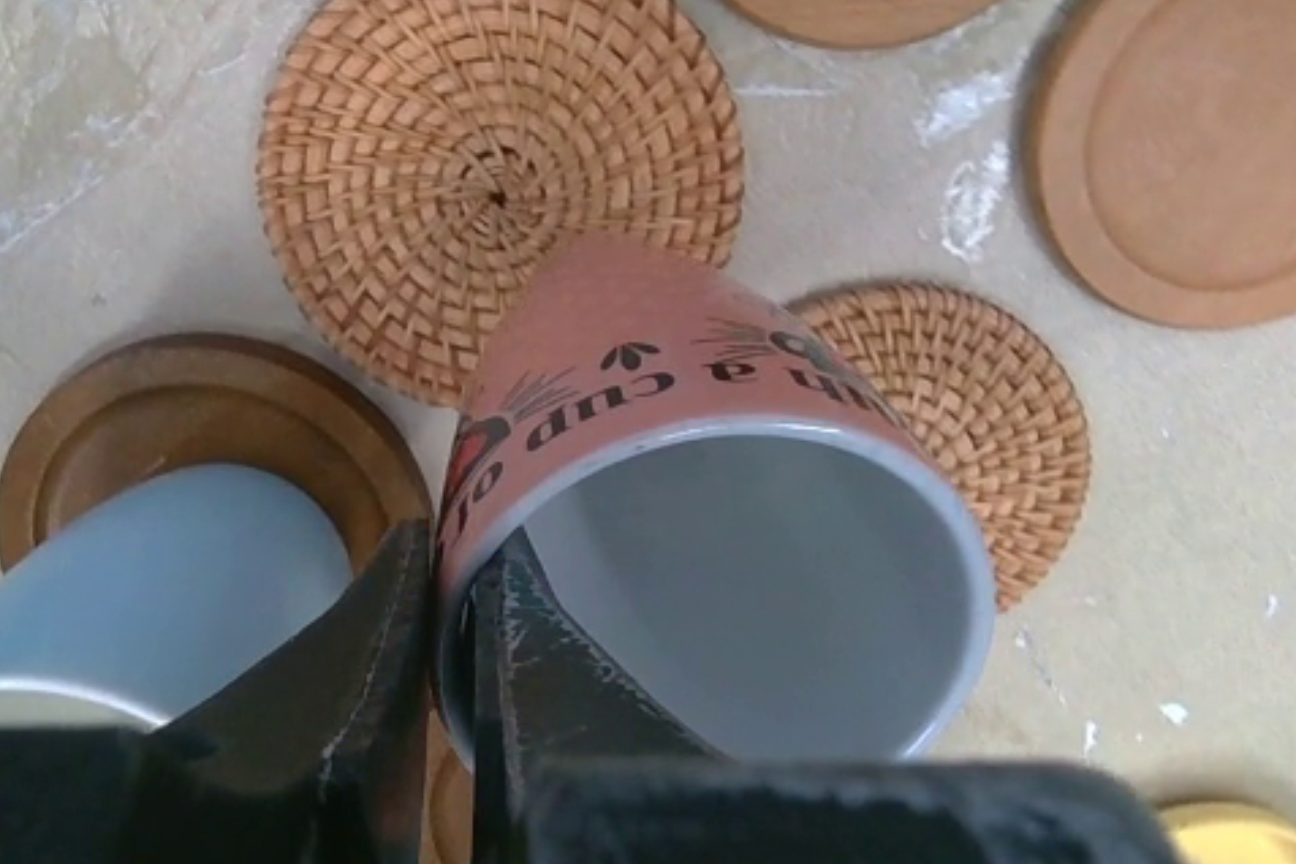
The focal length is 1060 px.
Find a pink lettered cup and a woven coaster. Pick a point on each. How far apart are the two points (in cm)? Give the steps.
Pink lettered cup: at (726, 504), depth ≈ 17.5 cm
Woven coaster: at (495, 96), depth ≈ 22.9 cm
Difference in the image plane ≈ 9.0 cm
Depth difference = 22.9 - 17.5 = 5.4 cm
Total distance = √(difference in the image plane² + depth difference²) = √(9.0² + 5.4²) = 10.5 cm
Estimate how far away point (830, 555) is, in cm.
15.2
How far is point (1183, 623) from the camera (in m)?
0.268
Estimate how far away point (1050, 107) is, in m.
0.222
